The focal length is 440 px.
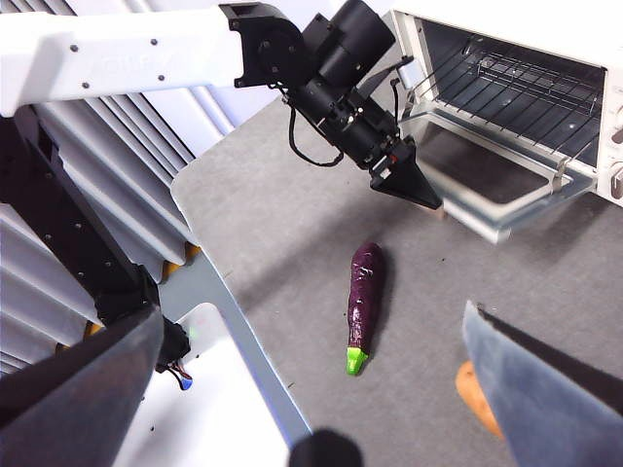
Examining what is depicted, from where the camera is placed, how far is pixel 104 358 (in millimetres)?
94

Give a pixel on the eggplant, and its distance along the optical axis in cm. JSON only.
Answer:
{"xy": [362, 305], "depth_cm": 52.7}

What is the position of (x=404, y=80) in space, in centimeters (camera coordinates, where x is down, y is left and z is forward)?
(-18.4, -10.3, 53.3)

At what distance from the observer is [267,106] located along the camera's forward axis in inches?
36.15

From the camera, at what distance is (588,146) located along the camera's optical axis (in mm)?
525

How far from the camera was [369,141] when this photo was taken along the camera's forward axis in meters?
0.44

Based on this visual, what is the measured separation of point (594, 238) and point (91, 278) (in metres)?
0.57

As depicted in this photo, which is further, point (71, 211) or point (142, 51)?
point (71, 211)

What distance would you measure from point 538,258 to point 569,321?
81 mm

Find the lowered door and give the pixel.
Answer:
(487, 195)

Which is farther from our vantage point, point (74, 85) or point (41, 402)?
point (74, 85)

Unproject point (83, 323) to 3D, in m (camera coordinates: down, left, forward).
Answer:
(0.386, 0.991, 1.854)

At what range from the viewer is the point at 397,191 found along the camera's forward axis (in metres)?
0.47

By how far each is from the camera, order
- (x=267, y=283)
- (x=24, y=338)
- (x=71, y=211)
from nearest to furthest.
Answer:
(x=71, y=211)
(x=267, y=283)
(x=24, y=338)

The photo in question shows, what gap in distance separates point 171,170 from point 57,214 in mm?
1207

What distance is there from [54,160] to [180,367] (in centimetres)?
32.1

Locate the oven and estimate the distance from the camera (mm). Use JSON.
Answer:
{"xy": [526, 97], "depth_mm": 618}

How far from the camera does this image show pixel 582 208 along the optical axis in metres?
0.52

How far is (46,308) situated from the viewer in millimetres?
1713

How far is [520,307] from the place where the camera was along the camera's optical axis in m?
0.48
